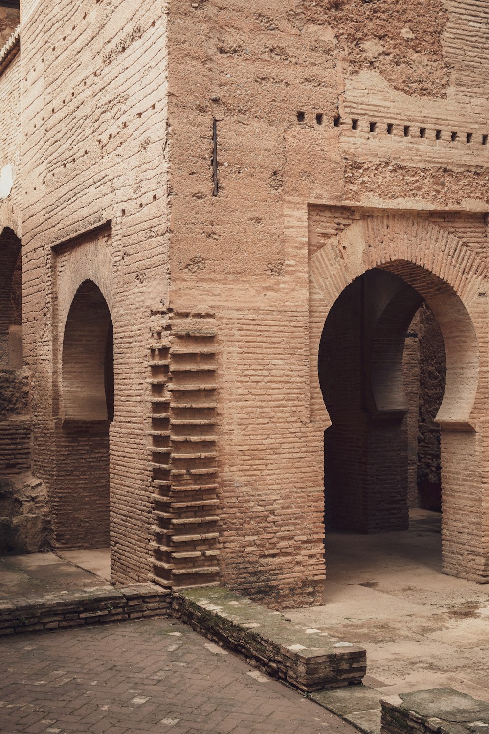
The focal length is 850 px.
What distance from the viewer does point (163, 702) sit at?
5309 mm

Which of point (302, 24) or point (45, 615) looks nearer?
point (45, 615)

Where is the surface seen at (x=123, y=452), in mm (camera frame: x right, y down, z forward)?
(-1224, 871, 8625)

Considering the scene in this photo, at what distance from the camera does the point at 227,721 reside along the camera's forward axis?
16.4ft

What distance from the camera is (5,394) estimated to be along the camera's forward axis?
37.4 feet

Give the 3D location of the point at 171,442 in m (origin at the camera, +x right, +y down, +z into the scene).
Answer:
(-0.65, 0.67, 7.56)

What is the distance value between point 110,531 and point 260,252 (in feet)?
11.2

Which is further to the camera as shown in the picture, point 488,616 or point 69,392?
point 69,392

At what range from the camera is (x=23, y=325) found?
11836 millimetres

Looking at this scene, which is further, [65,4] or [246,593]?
[65,4]

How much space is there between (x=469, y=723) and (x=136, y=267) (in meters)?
5.33

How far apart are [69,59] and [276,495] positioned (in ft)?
19.0

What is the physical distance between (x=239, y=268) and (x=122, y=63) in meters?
2.58

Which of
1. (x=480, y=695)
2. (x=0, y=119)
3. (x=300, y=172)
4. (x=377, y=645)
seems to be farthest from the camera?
(x=0, y=119)

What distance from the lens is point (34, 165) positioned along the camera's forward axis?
37.5 ft

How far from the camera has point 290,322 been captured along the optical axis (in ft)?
26.5

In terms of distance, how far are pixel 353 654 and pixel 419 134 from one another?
18.0 ft

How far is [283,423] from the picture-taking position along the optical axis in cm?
799

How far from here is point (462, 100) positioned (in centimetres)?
905

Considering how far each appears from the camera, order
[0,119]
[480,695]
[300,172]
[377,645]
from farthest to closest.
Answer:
[0,119], [300,172], [377,645], [480,695]

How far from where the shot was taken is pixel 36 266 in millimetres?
11430

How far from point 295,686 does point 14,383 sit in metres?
7.03

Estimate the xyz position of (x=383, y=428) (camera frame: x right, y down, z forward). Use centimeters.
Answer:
(194, 86, 1186)
